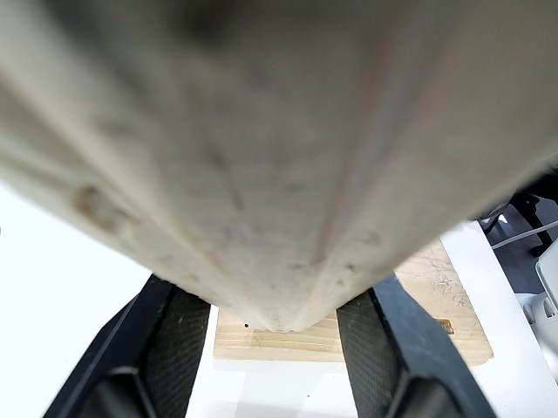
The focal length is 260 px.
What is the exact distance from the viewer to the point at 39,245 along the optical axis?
0.225 metres

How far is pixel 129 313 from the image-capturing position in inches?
2.38

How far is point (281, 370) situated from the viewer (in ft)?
0.684

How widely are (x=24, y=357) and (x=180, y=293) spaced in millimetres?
201

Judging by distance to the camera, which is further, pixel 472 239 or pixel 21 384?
pixel 472 239

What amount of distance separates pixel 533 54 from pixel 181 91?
38 millimetres

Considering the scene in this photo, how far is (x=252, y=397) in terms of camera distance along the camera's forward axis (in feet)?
0.637

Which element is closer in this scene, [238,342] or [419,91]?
[419,91]

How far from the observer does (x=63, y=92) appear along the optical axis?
0.030 m

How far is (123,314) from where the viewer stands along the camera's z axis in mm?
61

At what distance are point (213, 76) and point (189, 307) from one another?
5.9 cm

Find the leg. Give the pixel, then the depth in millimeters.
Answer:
[261, 147], 33 millimeters

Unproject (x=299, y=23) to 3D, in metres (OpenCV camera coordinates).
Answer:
(0.002, -0.019, 0.024)

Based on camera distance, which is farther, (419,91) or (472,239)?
(472,239)

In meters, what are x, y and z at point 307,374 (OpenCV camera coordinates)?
(0.023, 0.116, 0.211)

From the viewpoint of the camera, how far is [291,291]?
6.4cm

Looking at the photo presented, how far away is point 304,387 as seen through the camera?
0.677ft

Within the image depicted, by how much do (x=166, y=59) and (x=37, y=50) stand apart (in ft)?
0.056
